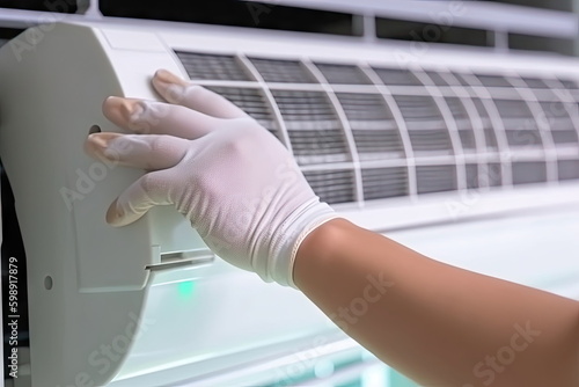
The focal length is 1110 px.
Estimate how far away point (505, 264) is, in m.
1.12
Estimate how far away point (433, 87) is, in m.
1.07
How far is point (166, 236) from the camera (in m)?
0.83
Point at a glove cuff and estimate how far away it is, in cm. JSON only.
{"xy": [294, 239], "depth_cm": 83.6}
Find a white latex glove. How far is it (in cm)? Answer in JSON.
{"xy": [213, 175], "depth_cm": 83.0}
